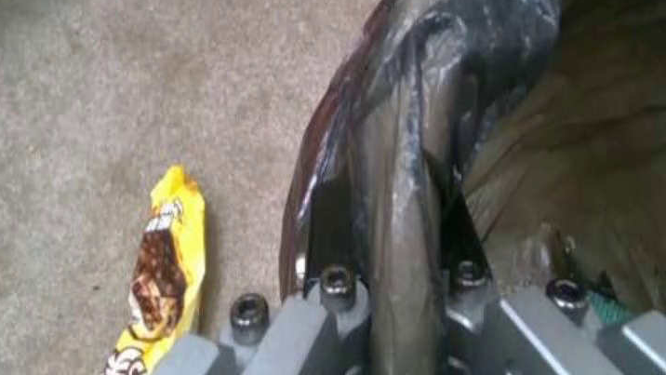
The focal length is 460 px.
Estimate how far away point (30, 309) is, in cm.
39.3
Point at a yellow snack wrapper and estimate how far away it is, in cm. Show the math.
Location: (169, 271)
Endpoints: (128, 298), (197, 319)
Size in pixels = √((197 − 128)² + (319 − 298)²) = 72 px
Actual size ≈ 5.5 cm
Distance = focal length × actual size / size in pixels = 460 × 5.5 / 72 = 35.1 cm
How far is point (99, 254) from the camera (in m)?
0.42
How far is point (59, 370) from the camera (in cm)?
37.2
